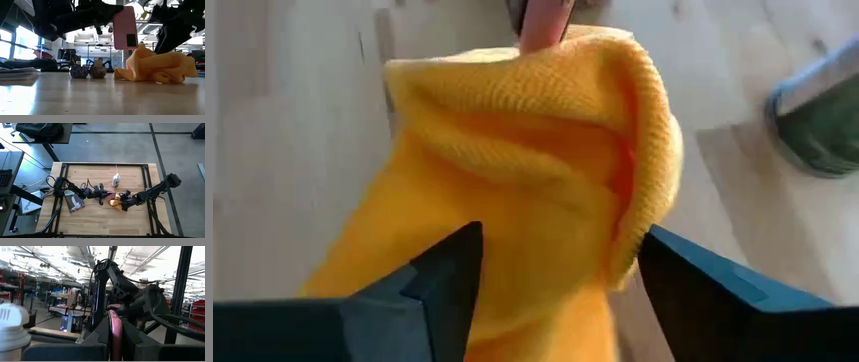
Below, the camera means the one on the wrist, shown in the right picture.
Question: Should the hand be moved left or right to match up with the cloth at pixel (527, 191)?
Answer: Left.

